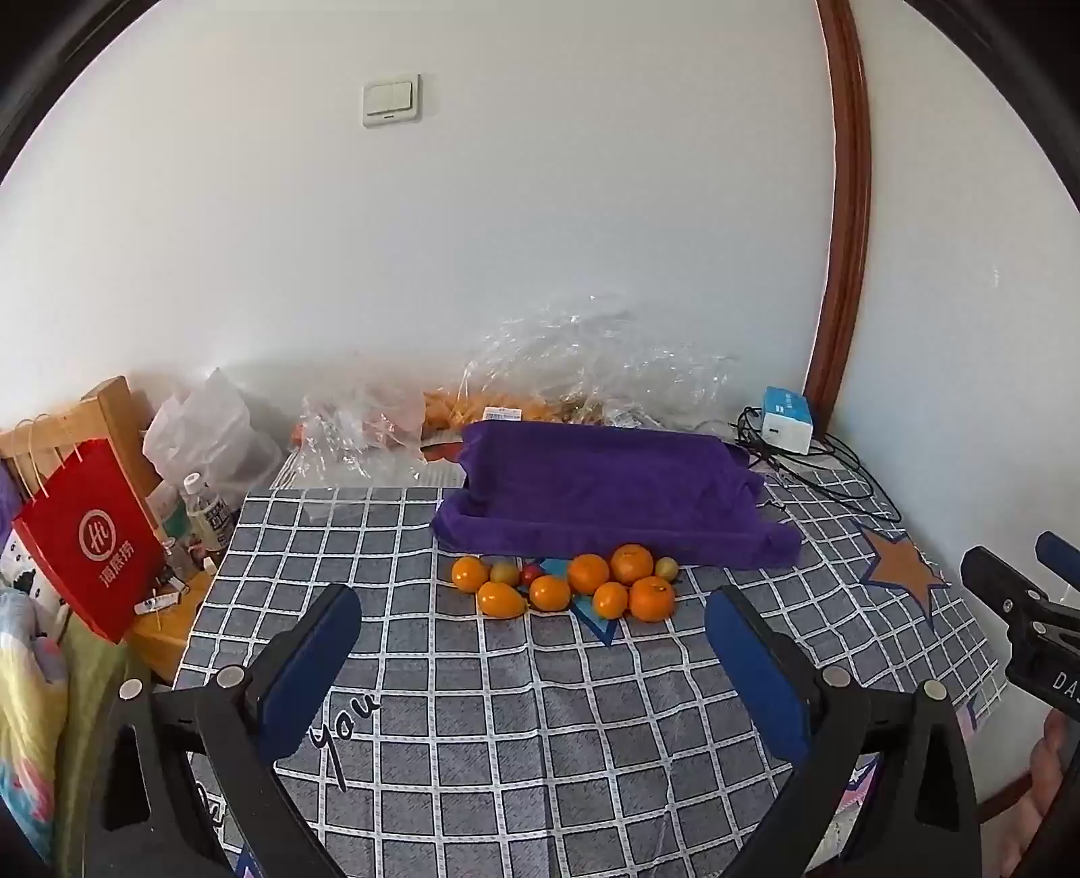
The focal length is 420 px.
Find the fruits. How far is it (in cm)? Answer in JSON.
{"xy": [574, 580], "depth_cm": 36.1}
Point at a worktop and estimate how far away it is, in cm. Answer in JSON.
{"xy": [512, 708], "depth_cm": 26.8}
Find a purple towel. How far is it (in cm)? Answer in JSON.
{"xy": [607, 487], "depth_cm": 49.7}
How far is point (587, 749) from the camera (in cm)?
24.1
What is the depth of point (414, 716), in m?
0.26
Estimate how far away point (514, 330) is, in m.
0.58
